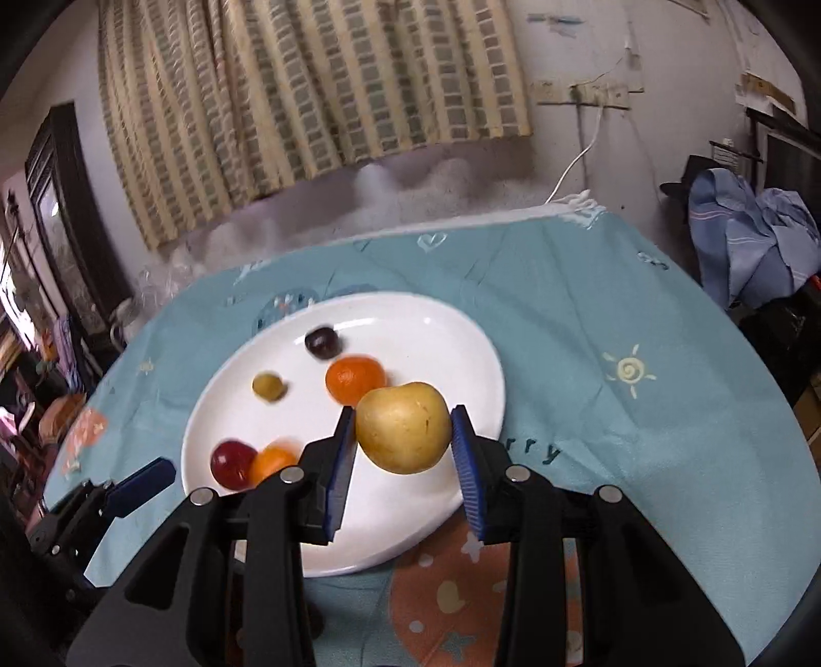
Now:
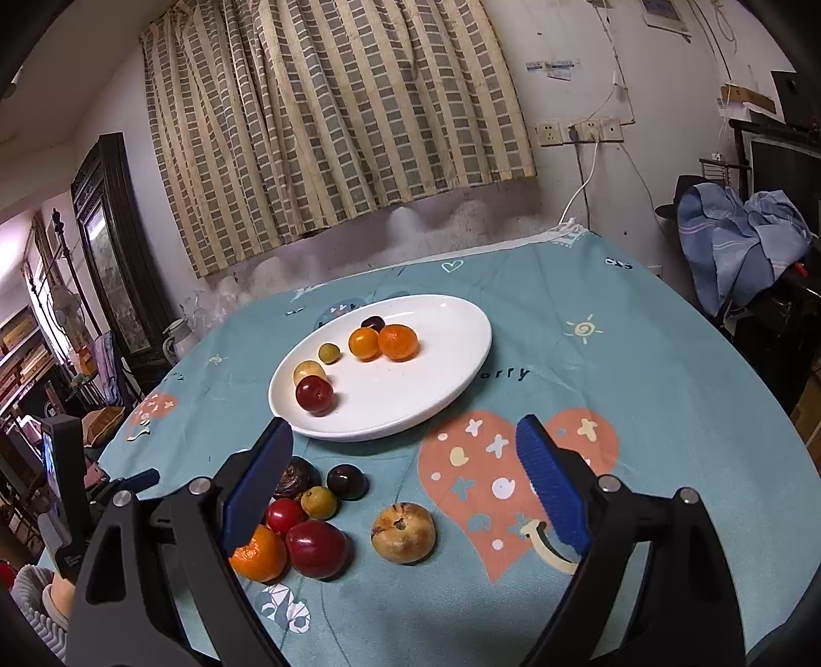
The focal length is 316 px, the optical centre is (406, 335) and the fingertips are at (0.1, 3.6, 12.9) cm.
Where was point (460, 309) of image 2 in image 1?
[452, 329]
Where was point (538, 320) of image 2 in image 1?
[564, 348]
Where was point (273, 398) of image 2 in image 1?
[187, 456]
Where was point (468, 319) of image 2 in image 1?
[466, 348]
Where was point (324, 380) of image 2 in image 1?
[249, 448]
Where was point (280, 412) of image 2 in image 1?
[192, 479]
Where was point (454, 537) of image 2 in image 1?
out of view
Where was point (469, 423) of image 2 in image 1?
[466, 539]
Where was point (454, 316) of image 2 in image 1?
[444, 340]
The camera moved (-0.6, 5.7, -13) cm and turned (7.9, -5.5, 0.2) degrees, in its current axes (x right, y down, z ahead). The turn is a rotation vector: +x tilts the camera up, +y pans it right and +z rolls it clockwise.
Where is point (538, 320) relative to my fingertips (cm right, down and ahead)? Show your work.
Match in image 1: (564, 348)
Lens distortion: small
With the camera's turn undone = (564, 348) rotated by (-7.9, 5.5, -0.2) degrees = (607, 394)
Parallax in y = 394 - 320 = 74 px
Pixels from centre = 394 - 335 = 59 px
Depth = (focal length * move down - pixels from centre * move ahead) / parallax = (316 * 5.7 - 59 * (-13)) / 74 = (1801.2 - (-767)) / 74 = 2568.2 / 74 = 34.7 cm
Right of the camera: about 15.5 cm
Down from the camera: about -1.7 cm
From the fingertips = (right, down, depth) - fingertips = (15.5, -1.7, 34.7) - (0.1, 3.6, 12.9) = (15.4, -5.3, 21.8) cm
Between the fingers? no
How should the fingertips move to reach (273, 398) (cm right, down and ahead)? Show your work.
Match in image 1: (187, 456)
Lens distortion: too large to triangulate
Depth: about 31.5 cm
Right of the camera: about -14.3 cm
Down from the camera: about 6.9 cm
From the fingertips = (right, down, depth) - fingertips = (-14.3, 6.9, 31.5) - (0.1, 3.6, 12.9) = (-14.4, 3.3, 18.6) cm
Between the fingers? no
